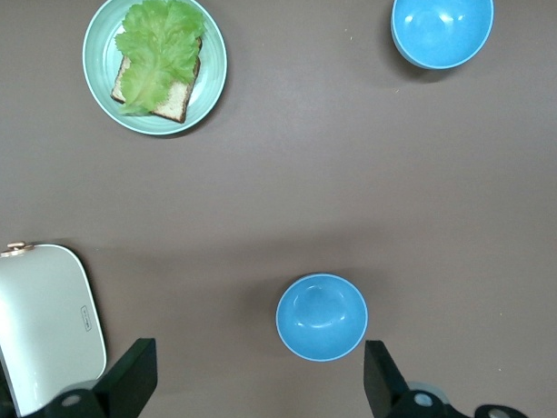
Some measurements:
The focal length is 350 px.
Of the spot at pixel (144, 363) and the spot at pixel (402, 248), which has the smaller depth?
The spot at pixel (144, 363)

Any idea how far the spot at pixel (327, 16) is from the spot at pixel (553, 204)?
0.449 m

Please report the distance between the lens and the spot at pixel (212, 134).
0.524 m

